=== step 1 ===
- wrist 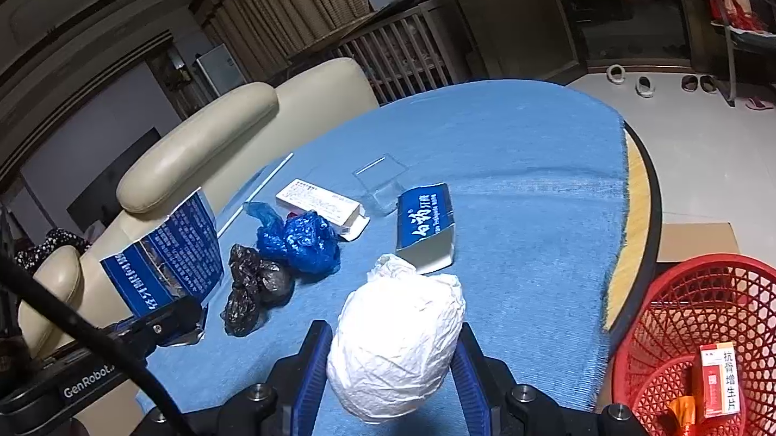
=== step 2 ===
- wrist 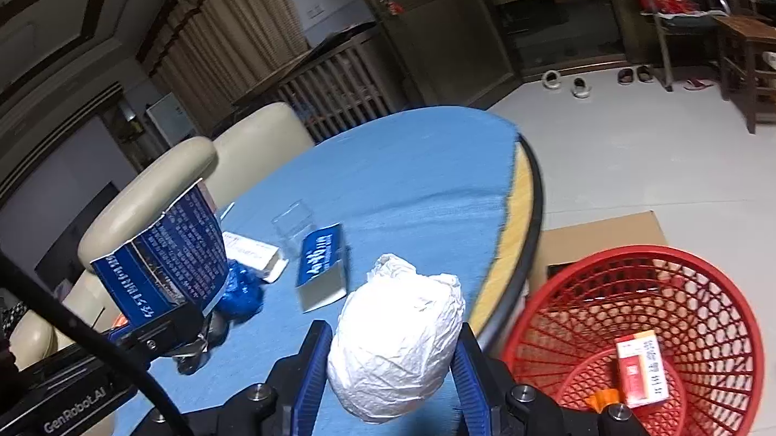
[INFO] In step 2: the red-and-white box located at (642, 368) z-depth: 9.8 inches
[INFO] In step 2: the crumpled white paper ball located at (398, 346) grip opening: 1.6 inches
